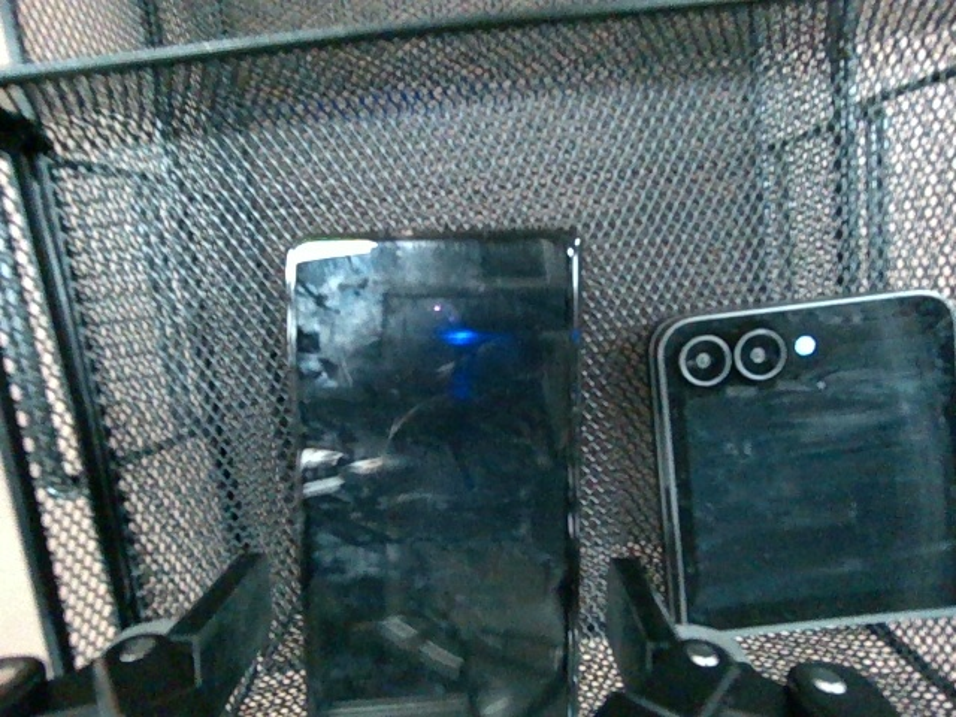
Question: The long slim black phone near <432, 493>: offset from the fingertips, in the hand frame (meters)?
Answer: Left 0.00 metres, up 0.03 metres and back 0.02 metres.

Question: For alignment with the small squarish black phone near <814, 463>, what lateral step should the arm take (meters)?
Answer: Right 0.09 metres.

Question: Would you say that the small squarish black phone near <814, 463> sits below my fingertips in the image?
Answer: No.

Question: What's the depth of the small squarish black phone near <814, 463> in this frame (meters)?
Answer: 0.14 metres.

